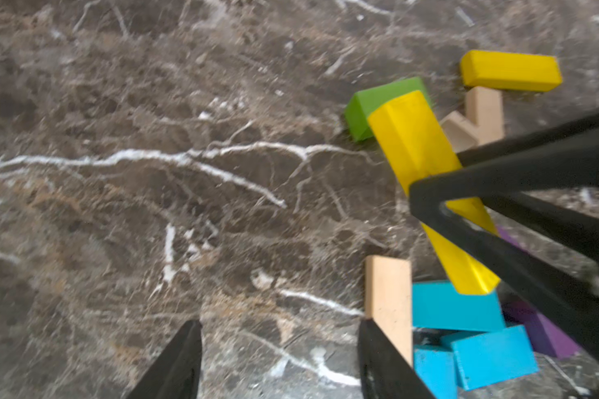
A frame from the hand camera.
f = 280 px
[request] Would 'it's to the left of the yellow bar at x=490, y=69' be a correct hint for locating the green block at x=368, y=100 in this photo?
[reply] yes
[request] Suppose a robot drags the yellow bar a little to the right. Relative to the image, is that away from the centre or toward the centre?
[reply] away from the centre
